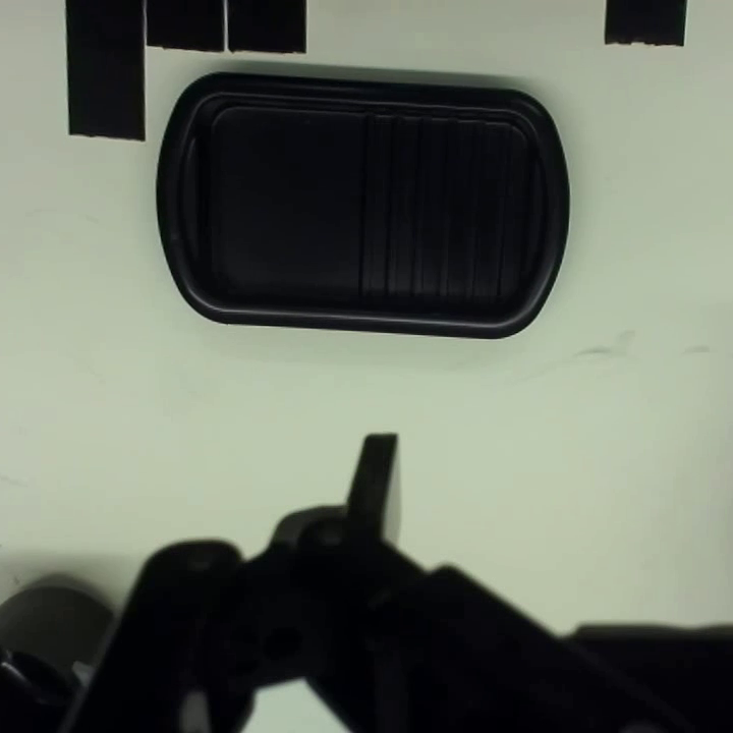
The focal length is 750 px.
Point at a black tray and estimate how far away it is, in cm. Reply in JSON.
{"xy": [361, 203], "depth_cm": 49.0}
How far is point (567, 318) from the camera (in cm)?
50.8
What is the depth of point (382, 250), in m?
0.496
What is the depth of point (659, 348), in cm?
51.2
